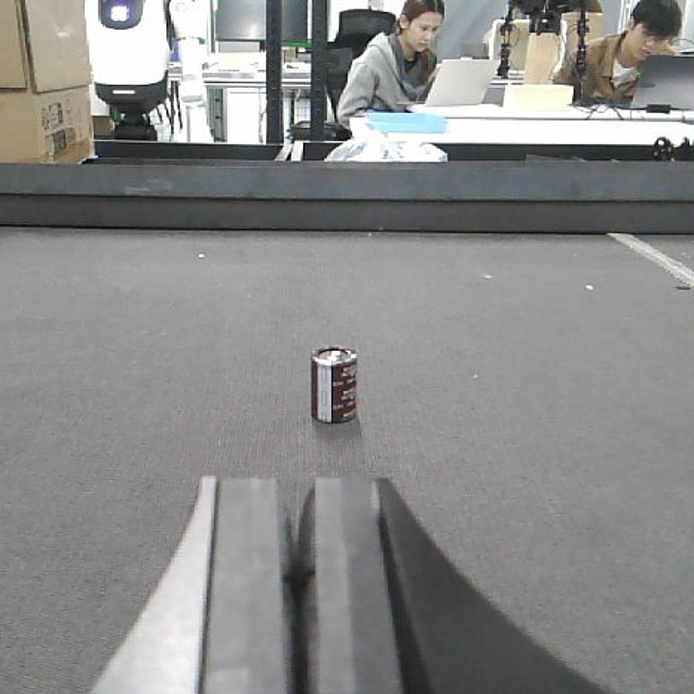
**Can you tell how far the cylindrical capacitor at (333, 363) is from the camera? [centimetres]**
45.2 centimetres

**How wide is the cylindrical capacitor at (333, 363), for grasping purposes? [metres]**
0.027 metres

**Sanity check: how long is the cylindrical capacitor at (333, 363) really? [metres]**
0.048 metres

